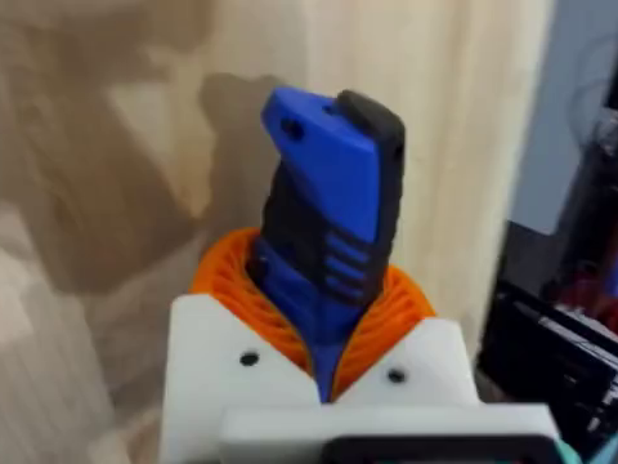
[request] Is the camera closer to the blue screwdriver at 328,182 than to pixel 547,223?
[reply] Yes.
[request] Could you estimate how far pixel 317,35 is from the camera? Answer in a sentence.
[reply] Its depth is about 20.6 centimeters.
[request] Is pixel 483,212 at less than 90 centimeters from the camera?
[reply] Yes.
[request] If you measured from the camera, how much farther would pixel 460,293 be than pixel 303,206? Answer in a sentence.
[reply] Depth difference is 26.5 centimeters.
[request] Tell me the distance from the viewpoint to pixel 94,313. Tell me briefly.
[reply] 19.2 centimeters from the camera.
